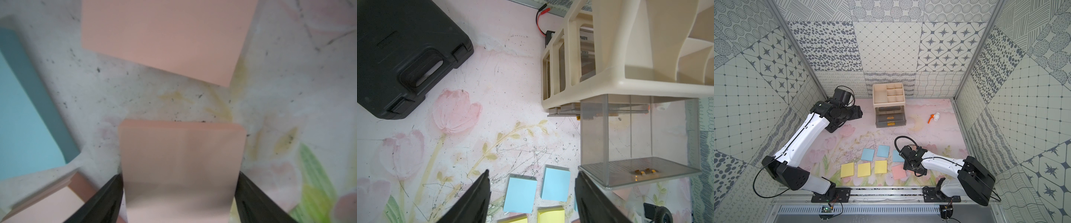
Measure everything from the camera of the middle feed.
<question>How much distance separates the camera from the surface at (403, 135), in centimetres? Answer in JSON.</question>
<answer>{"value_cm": 28.8}</answer>
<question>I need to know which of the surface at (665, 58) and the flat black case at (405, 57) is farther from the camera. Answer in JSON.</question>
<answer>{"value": "flat black case at (405, 57)"}</answer>
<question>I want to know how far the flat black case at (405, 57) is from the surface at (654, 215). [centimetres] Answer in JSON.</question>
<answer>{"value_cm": 64.5}</answer>
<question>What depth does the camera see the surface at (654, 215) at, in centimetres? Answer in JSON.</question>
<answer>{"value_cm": 30.5}</answer>
